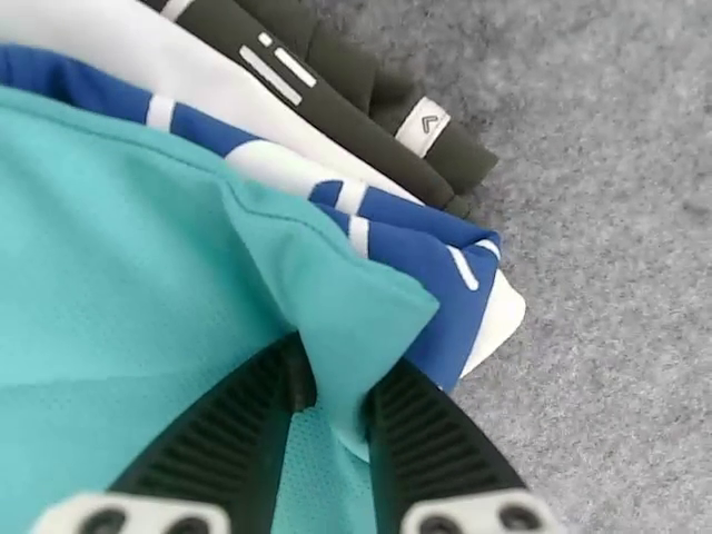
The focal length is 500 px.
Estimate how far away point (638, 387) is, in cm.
17.9
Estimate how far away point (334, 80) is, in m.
0.133
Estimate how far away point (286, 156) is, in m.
0.123
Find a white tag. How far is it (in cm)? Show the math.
Pixel: (421, 128)
Opposite edges: (408, 147), (438, 105)
Apparent size = √((438 - 408)² + (147 - 105)²) = 52 px
Actual size ≈ 1.5 cm
Depth = focal length · actual size / apparent size = 500 · 1.5 / 52 = 14.4 cm
